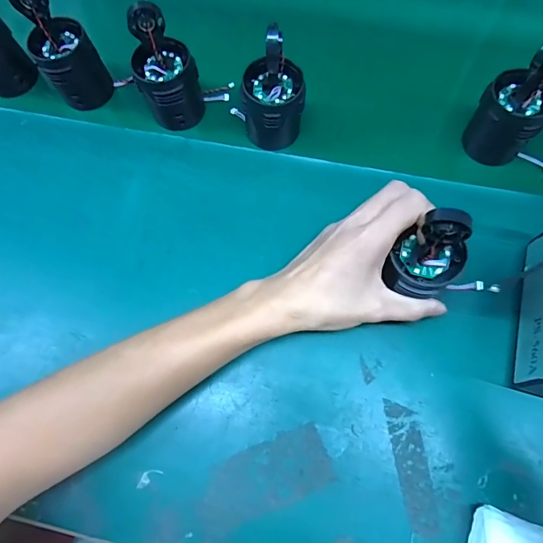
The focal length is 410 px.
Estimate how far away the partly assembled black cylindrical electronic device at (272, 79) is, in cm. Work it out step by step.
Edge pixels: (275, 23), (267, 150)
Physical size ≈ 11.3 cm
Size in pixels = sqrt((275 - 267)^2 + (150 - 23)^2) = 127 px
Distance = focal length * physical size / size in pixels = 410 * 11.3 / 127 = 36.5 cm
